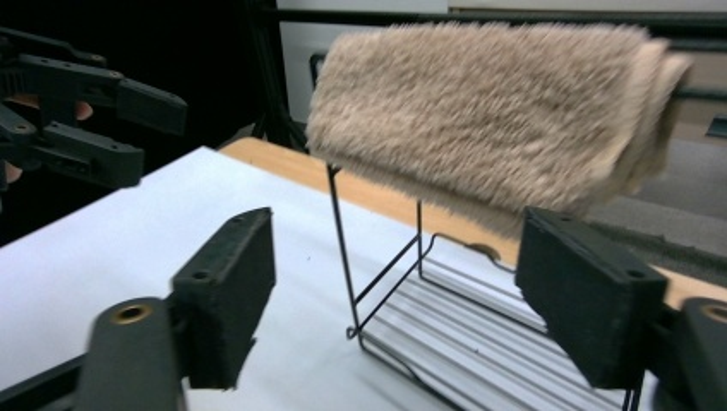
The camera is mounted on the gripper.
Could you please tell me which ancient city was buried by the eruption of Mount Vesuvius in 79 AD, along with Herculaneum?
The Roman city of Pompeii was buried by that eruption.

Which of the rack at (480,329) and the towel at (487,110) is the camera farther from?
The rack.

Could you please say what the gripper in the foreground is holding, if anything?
Nothing that can be seen

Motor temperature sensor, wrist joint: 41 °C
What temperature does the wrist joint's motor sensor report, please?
The wrist joint's motor temperature is 41 °C.

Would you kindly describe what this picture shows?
A beige towel hangs over a dark bar above a black wire rack on a white table, with dark gripper jaws in the foreground and another gripper at the left.

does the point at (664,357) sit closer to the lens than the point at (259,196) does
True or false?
True.

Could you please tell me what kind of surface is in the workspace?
The workspace is a table with a smooth white top and a wood-coloured edge.

